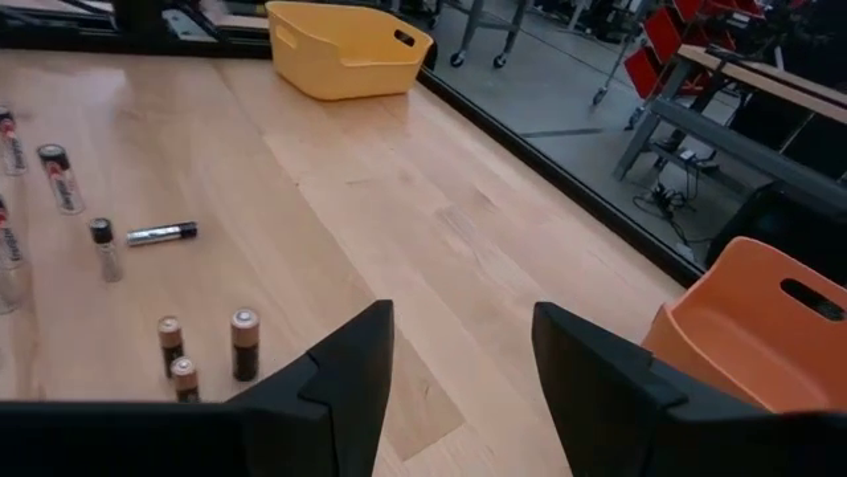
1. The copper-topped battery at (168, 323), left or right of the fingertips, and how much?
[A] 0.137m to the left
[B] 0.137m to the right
[A] 0.137m to the left
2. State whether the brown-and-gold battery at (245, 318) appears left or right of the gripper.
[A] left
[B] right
[A] left
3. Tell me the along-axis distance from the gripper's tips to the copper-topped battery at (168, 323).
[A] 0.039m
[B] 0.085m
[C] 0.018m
[B] 0.085m
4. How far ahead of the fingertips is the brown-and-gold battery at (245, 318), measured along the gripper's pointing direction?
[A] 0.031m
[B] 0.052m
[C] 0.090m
[C] 0.090m
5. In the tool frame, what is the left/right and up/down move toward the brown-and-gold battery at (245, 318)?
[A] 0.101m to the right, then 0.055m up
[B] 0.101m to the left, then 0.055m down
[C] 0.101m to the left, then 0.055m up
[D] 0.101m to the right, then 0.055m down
[B] 0.101m to the left, then 0.055m down
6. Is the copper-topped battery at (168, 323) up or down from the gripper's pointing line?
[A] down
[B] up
[A] down
